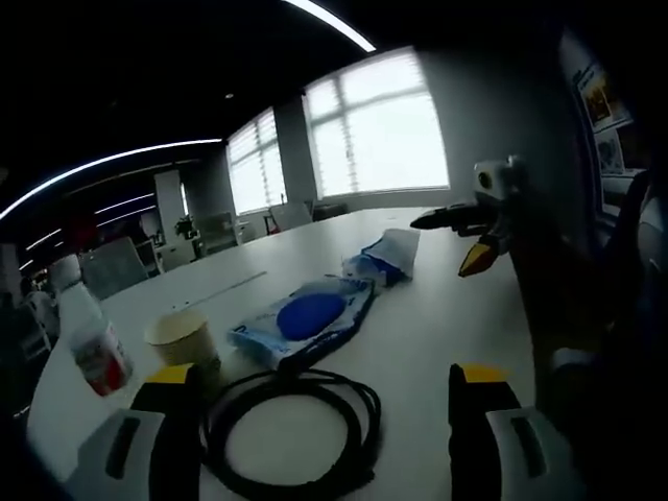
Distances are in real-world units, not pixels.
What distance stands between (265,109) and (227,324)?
168.45 inches

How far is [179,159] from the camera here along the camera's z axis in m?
4.42

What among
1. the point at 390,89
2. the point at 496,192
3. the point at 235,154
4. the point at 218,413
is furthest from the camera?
the point at 235,154

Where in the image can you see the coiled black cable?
[292,430]

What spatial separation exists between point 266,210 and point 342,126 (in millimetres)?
2115

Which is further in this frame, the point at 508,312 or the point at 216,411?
the point at 508,312

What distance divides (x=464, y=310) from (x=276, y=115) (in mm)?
4032

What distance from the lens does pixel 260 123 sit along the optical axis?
11.391 feet

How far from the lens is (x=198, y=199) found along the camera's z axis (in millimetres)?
5415

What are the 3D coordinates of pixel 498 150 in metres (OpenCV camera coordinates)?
(1.601, -1.090, 1.425)

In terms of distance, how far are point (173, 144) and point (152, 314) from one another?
465.6 cm

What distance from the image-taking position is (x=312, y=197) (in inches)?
124.58

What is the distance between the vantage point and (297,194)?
3.35m

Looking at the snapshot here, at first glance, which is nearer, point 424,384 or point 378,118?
point 424,384

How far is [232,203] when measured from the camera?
4.70 m

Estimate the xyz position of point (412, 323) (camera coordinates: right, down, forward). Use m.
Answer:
(0.107, 0.074, 0.265)

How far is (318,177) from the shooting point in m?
3.02

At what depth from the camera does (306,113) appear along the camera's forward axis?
2.72 meters
